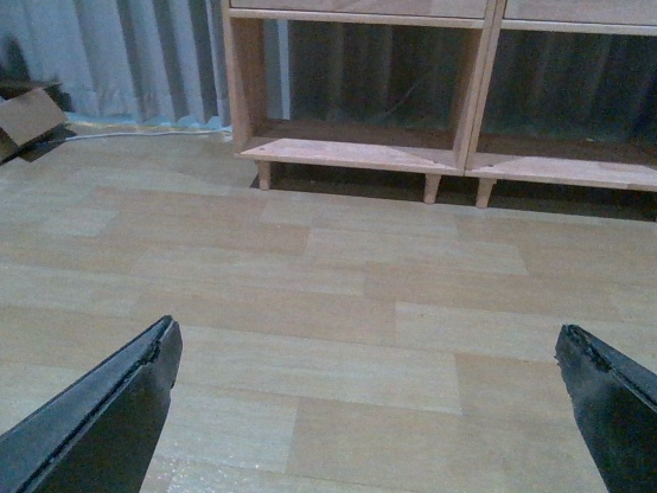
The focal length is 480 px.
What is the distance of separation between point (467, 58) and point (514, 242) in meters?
0.471

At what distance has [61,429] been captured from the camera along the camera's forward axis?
67 mm

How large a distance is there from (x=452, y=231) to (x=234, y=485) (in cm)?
75.1

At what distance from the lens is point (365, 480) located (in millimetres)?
621

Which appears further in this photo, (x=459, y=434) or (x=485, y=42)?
(x=485, y=42)

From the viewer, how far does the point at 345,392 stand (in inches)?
29.28

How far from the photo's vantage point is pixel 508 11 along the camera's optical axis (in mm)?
1027

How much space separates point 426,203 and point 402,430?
704mm

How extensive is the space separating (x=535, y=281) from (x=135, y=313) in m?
0.796

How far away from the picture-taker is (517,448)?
66.9cm

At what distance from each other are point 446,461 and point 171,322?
2.132 feet

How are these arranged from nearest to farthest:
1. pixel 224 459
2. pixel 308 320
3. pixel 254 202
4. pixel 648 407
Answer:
pixel 648 407, pixel 224 459, pixel 308 320, pixel 254 202

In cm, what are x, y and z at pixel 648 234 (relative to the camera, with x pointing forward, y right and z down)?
(114.0, 77.3, -3.0)

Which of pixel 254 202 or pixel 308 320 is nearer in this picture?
pixel 308 320

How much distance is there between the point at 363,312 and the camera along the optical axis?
898 millimetres

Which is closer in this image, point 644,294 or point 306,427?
point 306,427

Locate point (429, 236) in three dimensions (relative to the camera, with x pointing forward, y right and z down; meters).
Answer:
(1.111, 0.237, -0.024)

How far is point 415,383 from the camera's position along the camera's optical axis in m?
0.761

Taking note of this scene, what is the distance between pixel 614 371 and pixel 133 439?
0.086 m

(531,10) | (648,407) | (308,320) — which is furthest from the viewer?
(531,10)

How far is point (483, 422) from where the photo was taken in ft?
2.307

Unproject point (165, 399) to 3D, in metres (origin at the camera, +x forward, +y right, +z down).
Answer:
(0.094, -0.032, 0.030)

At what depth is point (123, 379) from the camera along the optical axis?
0.078 meters
